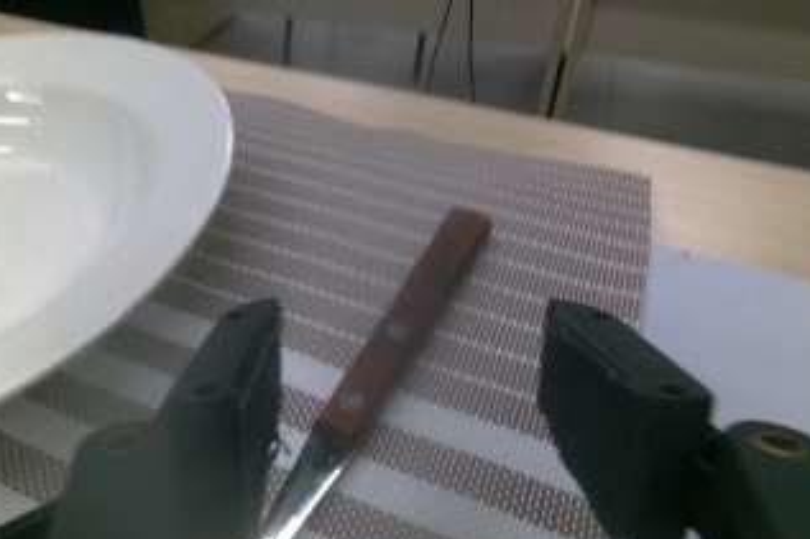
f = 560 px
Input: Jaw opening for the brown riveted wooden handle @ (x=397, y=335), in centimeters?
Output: 1.4 centimeters
